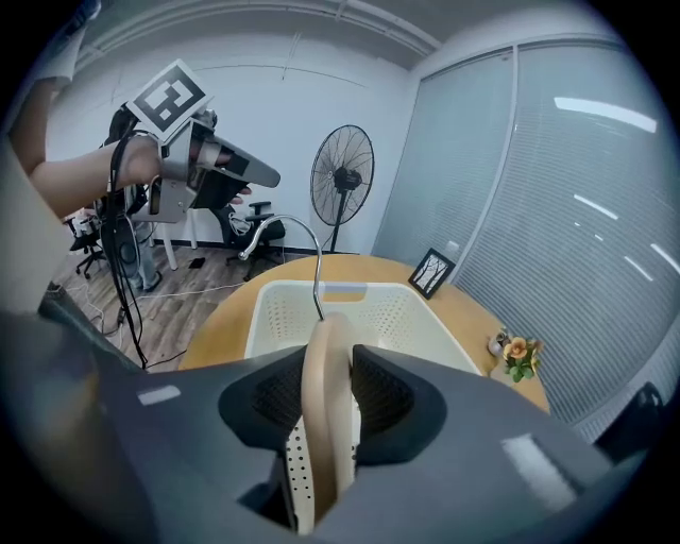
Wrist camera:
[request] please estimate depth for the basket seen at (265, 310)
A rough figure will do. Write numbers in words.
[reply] twenty centimetres
